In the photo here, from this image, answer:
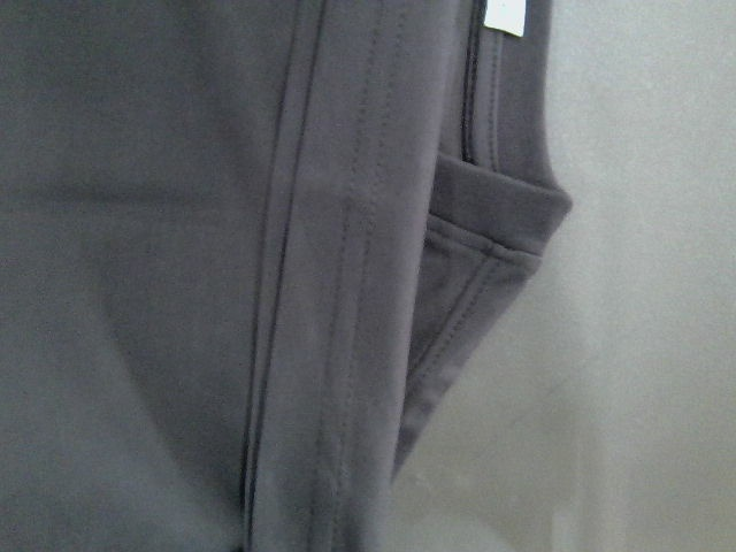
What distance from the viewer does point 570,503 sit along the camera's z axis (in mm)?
157

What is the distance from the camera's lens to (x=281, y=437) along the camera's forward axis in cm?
14.0

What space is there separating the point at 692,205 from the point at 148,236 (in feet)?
0.52

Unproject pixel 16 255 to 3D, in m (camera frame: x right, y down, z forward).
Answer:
(-0.090, -0.005, 0.136)

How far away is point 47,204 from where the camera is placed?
0.14m

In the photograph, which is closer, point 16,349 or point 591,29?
point 16,349

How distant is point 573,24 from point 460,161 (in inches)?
2.15

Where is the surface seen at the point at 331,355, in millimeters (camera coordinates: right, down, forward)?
(-10, 22, 141)

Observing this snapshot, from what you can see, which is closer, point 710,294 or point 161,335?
point 161,335

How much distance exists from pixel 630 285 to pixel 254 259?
0.11 m

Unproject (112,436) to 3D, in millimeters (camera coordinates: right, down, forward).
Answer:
(-67, 42, 138)

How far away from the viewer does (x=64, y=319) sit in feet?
0.45

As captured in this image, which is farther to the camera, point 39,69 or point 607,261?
point 607,261

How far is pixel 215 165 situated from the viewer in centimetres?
14.2

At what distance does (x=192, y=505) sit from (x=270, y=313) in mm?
55

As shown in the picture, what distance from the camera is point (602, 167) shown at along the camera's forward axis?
158mm

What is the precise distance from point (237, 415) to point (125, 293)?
0.04 meters

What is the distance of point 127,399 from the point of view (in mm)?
139

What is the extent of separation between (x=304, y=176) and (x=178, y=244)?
0.124 feet

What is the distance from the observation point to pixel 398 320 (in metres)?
0.14

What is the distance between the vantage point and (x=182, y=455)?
14.1 cm
